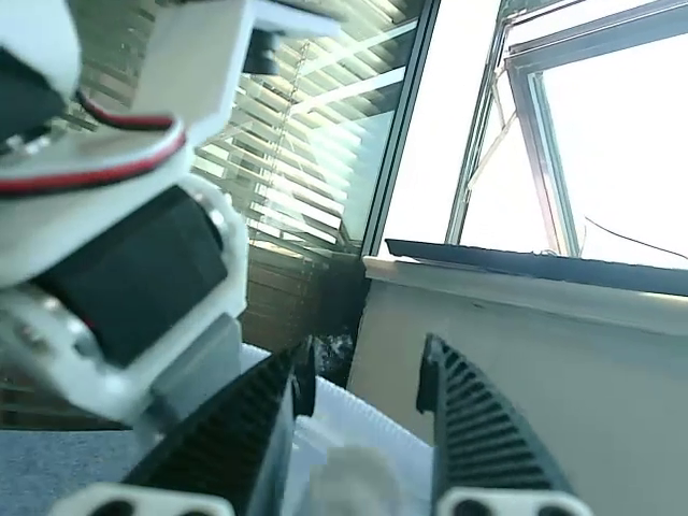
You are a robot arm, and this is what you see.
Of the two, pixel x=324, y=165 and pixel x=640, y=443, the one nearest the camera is pixel x=640, y=443.
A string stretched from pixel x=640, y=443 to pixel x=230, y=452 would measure 45.6 cm.
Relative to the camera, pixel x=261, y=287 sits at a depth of 66.2 cm.
